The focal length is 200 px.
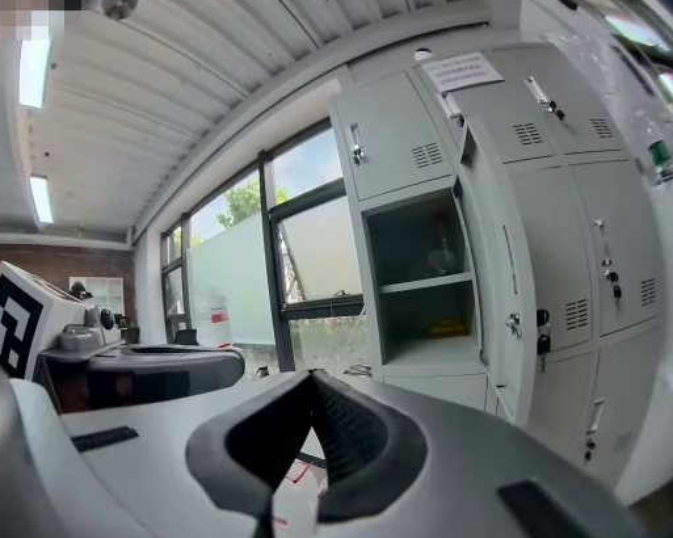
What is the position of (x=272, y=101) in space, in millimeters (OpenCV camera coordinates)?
(-483, -1346, 1256)

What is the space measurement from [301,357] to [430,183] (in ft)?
5.110

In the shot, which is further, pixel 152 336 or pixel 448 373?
pixel 152 336

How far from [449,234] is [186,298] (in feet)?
9.648

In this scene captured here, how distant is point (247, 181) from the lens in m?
1.836

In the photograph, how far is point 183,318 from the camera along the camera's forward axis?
2340 mm

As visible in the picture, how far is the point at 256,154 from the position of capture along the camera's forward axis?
1690mm

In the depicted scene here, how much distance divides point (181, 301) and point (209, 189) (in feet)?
5.423

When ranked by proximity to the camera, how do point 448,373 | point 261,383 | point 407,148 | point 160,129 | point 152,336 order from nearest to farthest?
point 261,383, point 448,373, point 407,148, point 160,129, point 152,336

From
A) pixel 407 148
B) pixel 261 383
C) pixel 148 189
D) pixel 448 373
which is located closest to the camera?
pixel 261 383

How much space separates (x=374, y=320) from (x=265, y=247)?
1289 millimetres

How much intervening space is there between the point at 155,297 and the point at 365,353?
3252 mm

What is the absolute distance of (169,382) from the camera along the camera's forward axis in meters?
0.083

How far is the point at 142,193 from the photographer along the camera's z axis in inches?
75.63

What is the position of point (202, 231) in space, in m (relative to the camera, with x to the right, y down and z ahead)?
(-1.684, -0.483, 2.160)

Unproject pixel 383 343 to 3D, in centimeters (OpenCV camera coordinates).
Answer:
(12.5, 19.3, 49.7)

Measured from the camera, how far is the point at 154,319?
7.604 ft

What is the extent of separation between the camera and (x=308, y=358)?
155.6 cm

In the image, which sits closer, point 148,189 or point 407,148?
point 407,148

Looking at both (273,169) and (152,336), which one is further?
(152,336)

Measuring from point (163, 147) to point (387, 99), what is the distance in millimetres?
2297

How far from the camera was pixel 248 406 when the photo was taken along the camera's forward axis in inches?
2.36

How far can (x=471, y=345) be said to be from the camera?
495 millimetres
